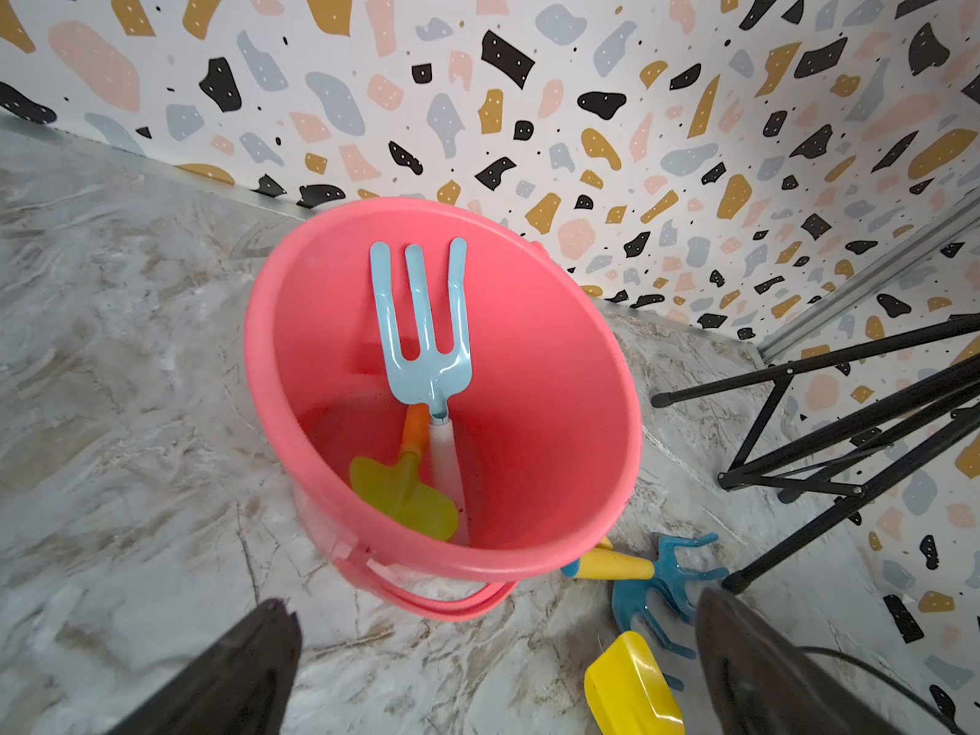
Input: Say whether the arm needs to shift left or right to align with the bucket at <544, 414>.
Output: right
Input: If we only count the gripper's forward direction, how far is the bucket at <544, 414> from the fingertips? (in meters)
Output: 0.204
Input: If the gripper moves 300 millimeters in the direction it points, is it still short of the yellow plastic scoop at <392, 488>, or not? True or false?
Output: false
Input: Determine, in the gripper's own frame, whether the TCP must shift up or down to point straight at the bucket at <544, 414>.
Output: down
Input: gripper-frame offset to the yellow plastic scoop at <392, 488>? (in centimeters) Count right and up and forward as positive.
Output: -6.7, -8.8, 14.5
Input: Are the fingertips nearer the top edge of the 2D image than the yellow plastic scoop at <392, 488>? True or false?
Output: false
